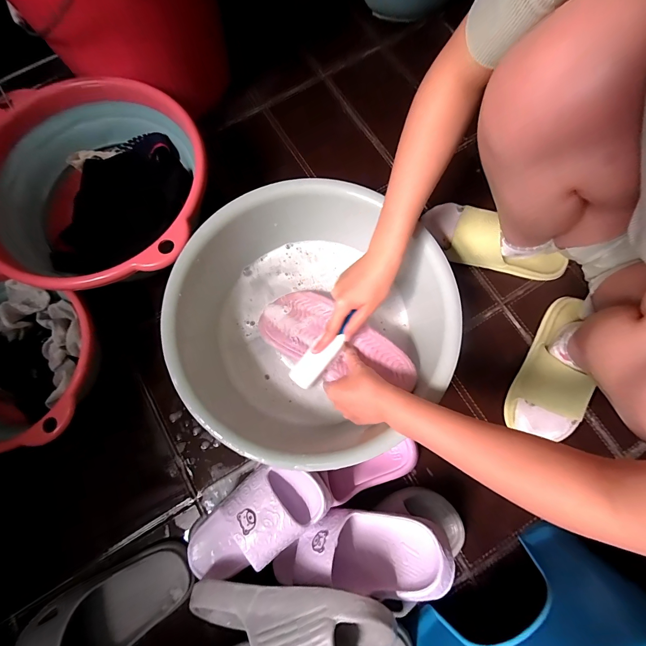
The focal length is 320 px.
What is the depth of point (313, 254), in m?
0.413
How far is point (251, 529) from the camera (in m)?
0.393
